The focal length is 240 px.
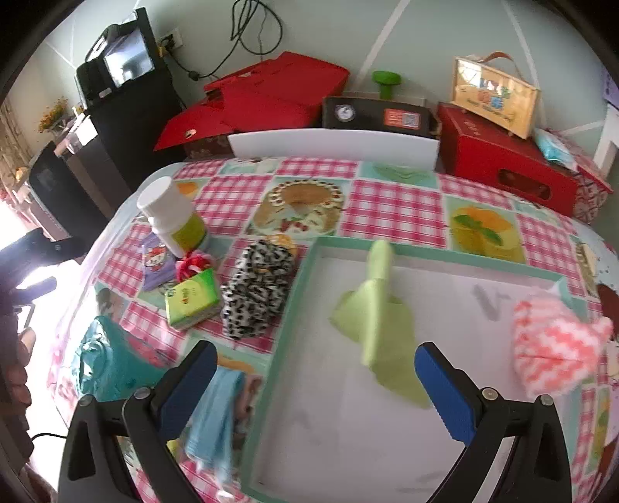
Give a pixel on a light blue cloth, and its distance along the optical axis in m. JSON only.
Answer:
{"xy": [217, 414], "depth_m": 0.129}

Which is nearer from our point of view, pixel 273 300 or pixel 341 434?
pixel 341 434

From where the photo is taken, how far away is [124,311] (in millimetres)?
243

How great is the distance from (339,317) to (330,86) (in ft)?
1.487

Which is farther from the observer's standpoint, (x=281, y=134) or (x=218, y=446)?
(x=281, y=134)

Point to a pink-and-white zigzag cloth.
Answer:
(553, 348)

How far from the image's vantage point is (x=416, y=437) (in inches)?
5.36

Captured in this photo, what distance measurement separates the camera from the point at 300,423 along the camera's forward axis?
0.513 ft

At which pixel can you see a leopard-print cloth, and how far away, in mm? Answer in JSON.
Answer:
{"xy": [255, 298], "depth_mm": 198}

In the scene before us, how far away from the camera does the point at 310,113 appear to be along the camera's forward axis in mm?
347

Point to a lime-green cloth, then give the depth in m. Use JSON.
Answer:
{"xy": [381, 329], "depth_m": 0.142}

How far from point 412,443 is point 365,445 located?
0.036 meters

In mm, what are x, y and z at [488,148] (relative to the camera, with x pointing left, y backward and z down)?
(-314, -297, -223)

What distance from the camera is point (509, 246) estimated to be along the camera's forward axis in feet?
0.713

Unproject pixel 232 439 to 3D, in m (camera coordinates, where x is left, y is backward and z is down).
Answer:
(0.055, -0.125, 0.112)

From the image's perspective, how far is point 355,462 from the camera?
0.437 feet

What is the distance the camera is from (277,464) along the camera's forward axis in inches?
5.44

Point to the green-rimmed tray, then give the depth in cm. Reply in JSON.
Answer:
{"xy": [306, 271], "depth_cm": 21.0}

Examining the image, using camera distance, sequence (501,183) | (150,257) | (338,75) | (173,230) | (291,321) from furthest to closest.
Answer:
(338,75)
(501,183)
(150,257)
(173,230)
(291,321)

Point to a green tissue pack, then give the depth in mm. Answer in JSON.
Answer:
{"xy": [192, 298], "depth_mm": 212}

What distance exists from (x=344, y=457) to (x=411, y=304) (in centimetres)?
14.1

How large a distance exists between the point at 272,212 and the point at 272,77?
337mm

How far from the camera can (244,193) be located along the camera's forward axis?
0.327 meters
